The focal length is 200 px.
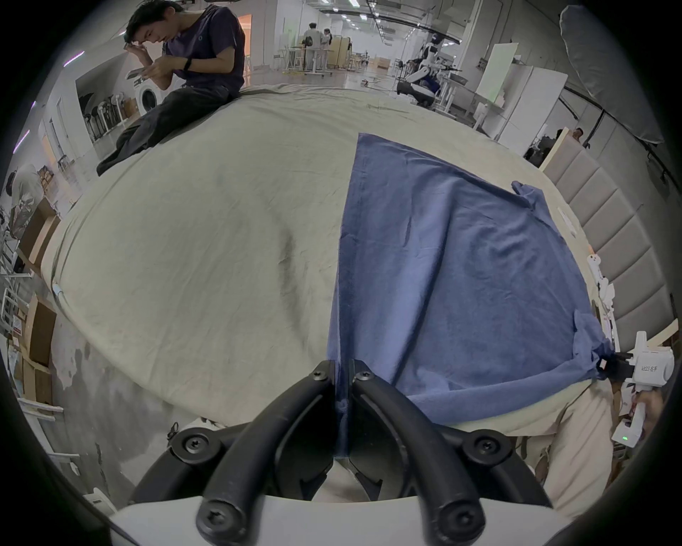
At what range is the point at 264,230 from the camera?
21.0 centimetres

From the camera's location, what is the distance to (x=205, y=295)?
0.17m

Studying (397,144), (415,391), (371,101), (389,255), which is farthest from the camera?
(371,101)

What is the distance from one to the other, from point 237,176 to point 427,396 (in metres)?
0.36

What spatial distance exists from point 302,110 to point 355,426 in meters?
0.64

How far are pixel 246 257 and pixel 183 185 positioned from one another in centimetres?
20.4

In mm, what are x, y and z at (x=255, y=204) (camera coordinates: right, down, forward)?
(-107, -87, 228)

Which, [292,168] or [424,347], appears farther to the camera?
[292,168]

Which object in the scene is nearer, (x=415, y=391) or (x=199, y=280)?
(x=415, y=391)

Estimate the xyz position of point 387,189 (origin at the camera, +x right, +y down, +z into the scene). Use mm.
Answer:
(67, -122, 274)

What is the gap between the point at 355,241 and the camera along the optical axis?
0.714 ft

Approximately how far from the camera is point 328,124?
1.268 ft

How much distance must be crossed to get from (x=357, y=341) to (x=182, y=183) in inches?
13.62

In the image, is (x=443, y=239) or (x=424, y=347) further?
(x=443, y=239)

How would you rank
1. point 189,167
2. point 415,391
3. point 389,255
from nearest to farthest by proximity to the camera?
1. point 415,391
2. point 389,255
3. point 189,167

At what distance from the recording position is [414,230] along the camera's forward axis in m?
0.24

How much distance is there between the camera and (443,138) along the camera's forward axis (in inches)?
18.64

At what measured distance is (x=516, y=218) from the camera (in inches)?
12.83

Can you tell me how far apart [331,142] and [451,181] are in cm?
24.0

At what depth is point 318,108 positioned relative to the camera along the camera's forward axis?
455mm

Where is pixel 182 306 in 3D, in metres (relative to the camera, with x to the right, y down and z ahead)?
(-0.154, 0.032, 0.155)

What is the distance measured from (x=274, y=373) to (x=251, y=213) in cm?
17.9

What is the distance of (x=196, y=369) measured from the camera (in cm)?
13.2
